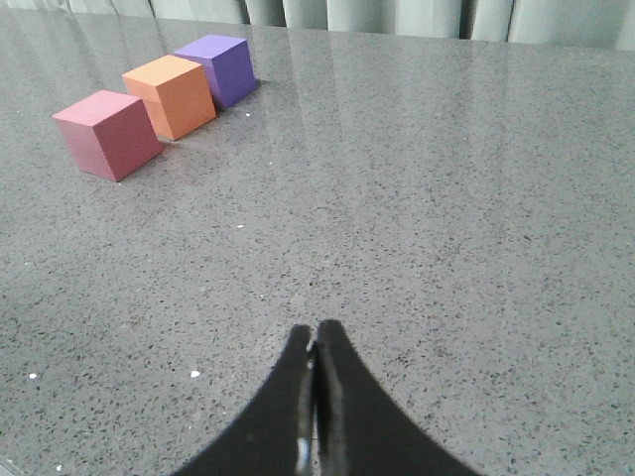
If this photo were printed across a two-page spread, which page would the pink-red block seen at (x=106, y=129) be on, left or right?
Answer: left
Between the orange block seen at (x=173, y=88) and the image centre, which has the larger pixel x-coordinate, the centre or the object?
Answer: the centre
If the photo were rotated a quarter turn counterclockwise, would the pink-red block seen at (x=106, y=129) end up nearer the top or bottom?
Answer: bottom
